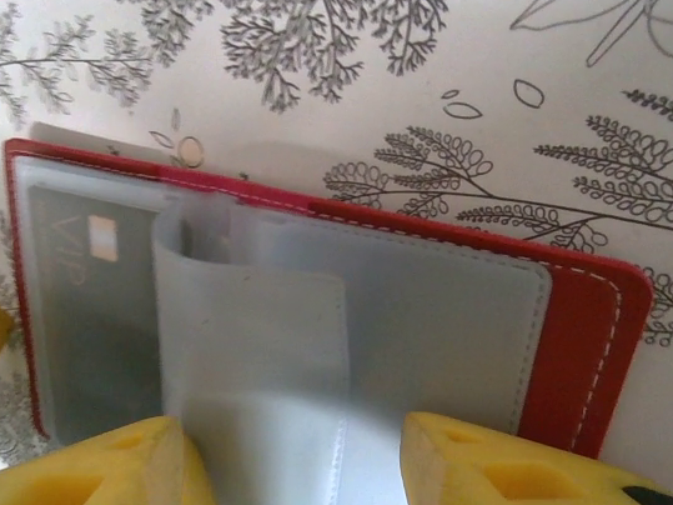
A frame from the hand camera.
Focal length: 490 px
Would shifting the wallet a little to the left in the picture bring it closer to the thin credit card at pixel (93, 251) there?
=> yes
Hit the thin credit card at pixel (93, 251) from its right side, as seen in the image: would it move toward the picture's middle?
=> no
